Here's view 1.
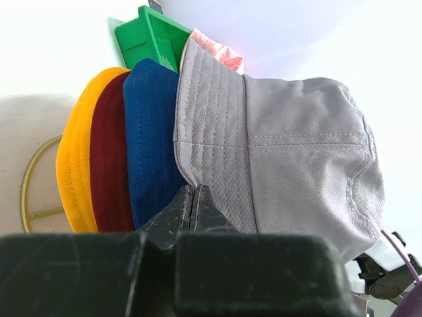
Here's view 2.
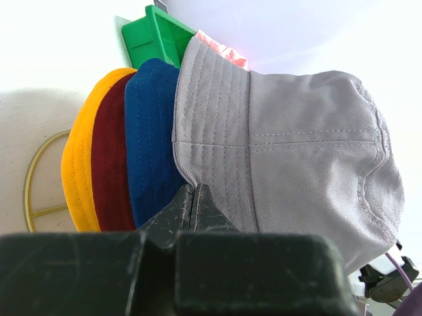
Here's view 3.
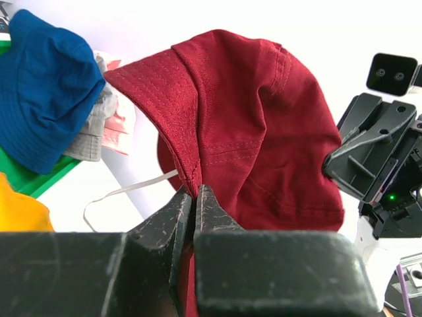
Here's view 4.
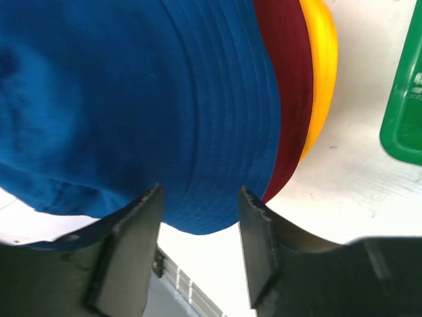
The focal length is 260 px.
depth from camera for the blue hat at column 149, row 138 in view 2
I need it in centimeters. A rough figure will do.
I'd estimate 15 centimetres.
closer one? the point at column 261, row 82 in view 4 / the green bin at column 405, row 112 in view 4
the point at column 261, row 82 in view 4
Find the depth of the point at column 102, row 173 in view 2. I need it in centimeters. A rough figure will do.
Roughly 14 centimetres from the viewpoint.
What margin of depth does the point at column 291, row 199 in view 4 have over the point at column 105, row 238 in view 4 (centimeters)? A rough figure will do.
Roughly 25 centimetres farther from the camera.
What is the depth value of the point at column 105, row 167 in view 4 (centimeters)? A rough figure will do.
13 centimetres or so.
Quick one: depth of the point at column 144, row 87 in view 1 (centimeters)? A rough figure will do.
16 centimetres or so.
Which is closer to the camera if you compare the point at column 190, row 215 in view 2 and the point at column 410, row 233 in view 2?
The point at column 190, row 215 in view 2, by the look of it.
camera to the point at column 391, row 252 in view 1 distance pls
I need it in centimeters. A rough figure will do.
I'd estimate 52 centimetres.
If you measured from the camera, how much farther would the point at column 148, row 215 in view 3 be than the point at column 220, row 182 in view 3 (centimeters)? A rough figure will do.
Something like 60 centimetres.
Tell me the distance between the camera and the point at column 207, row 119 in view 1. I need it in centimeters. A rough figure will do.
Maybe 16 centimetres.
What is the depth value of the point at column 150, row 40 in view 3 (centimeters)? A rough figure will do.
Maybe 60 centimetres.
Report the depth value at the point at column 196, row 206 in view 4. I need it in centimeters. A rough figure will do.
It's about 17 centimetres away.
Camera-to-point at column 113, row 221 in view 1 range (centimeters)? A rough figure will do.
That's 14 centimetres.
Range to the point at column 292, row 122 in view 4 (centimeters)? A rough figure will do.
That's 18 centimetres.
